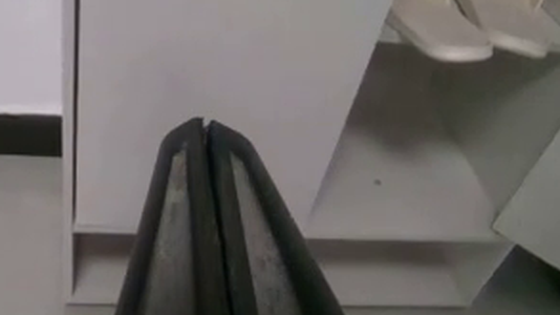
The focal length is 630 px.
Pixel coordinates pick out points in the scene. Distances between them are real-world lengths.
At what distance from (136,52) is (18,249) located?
408 mm

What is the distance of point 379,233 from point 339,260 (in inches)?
4.99

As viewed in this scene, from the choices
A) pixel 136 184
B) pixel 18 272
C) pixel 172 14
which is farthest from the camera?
pixel 18 272

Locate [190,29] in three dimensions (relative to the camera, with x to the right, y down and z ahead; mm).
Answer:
(-81, -113, 544)

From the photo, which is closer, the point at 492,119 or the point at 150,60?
the point at 150,60

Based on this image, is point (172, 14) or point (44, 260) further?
point (44, 260)

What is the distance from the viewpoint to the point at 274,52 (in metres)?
0.582

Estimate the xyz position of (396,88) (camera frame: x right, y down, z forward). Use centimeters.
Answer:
(16.9, -10.4, 99.9)

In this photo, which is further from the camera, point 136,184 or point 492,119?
point 492,119

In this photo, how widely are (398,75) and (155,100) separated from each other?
0.530 metres

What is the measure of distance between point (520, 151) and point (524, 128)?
0.093 ft

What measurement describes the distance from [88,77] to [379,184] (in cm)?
45.0

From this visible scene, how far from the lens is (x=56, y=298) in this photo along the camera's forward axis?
769 mm

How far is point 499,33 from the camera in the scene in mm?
700

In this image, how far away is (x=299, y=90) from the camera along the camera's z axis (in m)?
0.616

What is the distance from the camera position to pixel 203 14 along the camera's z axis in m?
0.537

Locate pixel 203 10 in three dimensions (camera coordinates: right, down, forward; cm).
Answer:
(-6.8, -12.7, 53.6)

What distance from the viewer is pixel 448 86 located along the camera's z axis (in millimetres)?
972

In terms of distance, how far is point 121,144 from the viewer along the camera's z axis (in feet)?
1.988

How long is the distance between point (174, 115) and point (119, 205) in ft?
0.438

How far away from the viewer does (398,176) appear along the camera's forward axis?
880 millimetres

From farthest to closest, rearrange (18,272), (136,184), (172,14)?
(18,272), (136,184), (172,14)

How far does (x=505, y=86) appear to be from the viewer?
851 mm
